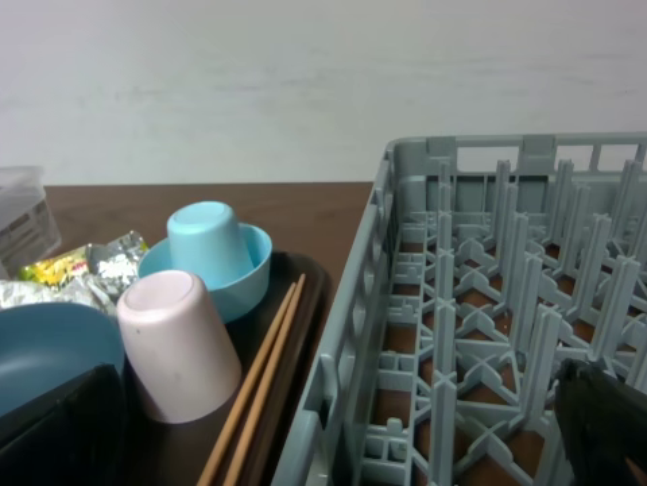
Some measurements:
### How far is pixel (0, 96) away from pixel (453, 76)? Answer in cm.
approx. 66.7 cm

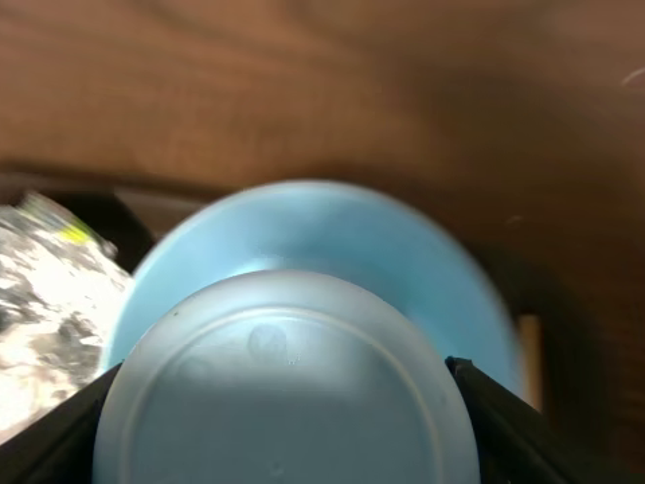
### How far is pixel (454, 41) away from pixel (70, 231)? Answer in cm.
approx. 18.7 cm

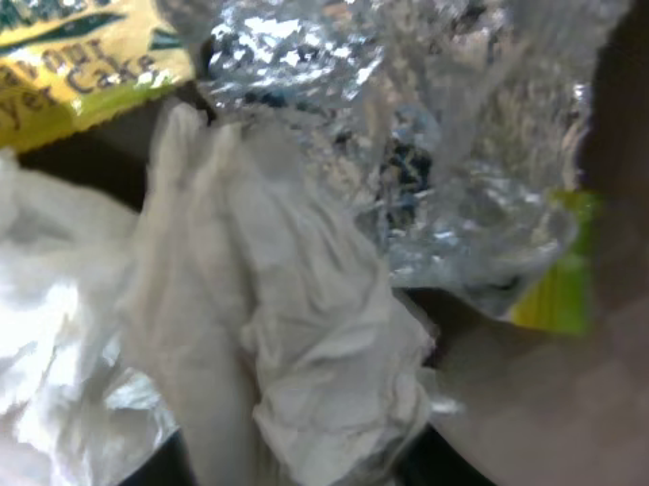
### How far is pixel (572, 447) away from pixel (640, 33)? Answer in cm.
approx. 9.7 cm

